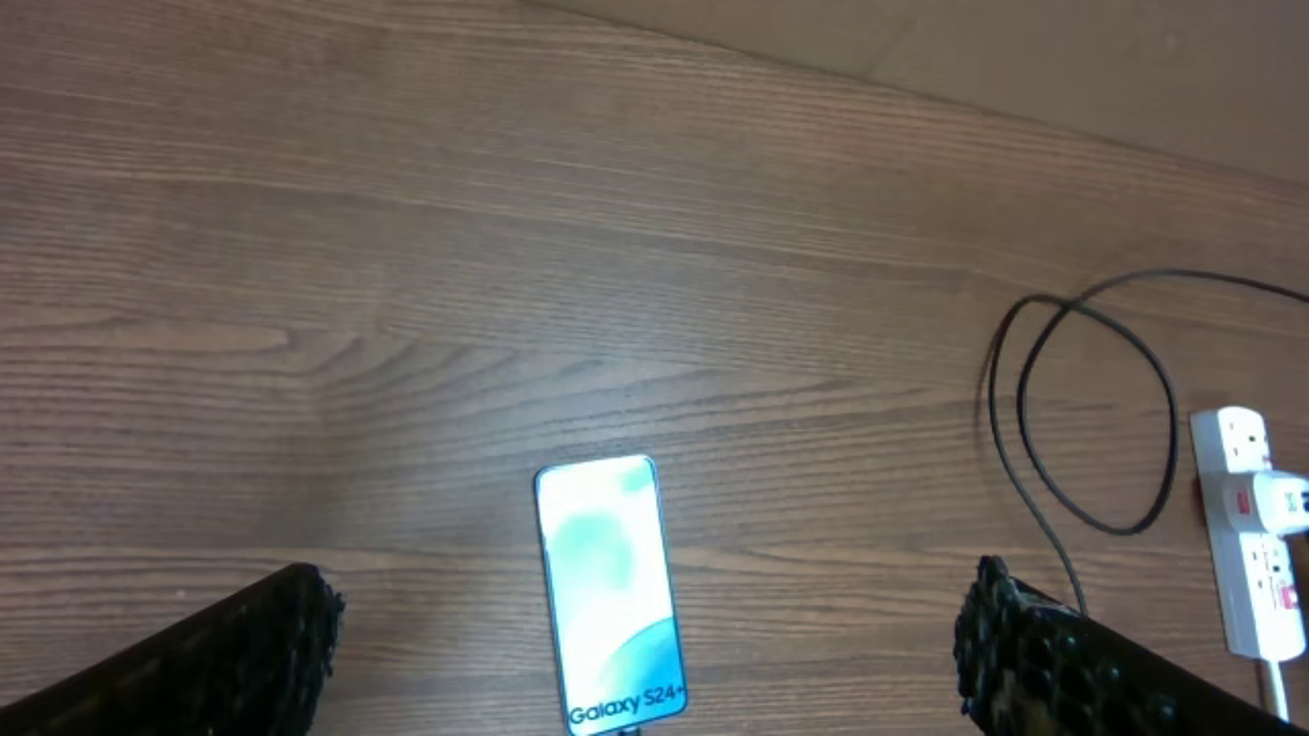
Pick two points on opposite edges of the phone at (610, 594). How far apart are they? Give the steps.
Actual span ~ 7.3 cm
Endpoints: (552, 603), (669, 586)
Span in the image = sqrt((669 - 552)**2 + (603 - 586)**2) = 118 px
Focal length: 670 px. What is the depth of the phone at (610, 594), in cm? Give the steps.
Distance from the camera = focal length * actual span / span in the image = 670 * 7.3 / 118 = 41.4 cm
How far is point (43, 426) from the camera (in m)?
0.342
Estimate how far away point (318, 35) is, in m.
0.425
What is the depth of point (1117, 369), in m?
0.579
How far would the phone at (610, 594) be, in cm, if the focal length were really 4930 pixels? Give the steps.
Distance from the camera = focal length * actual span / span in the image = 4930 * 7.3 / 118 = 305.0 cm
